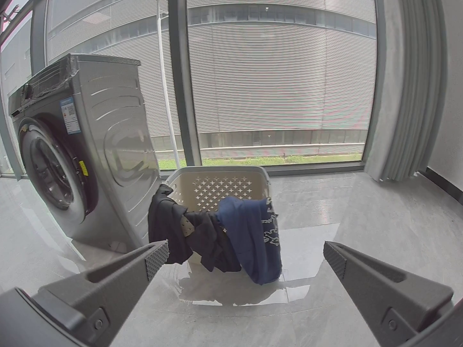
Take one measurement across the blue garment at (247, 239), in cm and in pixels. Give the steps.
Physical size: about 14.7 cm
Edges: (231, 246), (278, 229)
Size in pixels = sqrt((278 - 231)^2 + (246 - 229)^2) = 50 px
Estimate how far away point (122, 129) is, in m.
0.572
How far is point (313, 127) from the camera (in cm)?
122.4
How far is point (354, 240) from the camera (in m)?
0.678
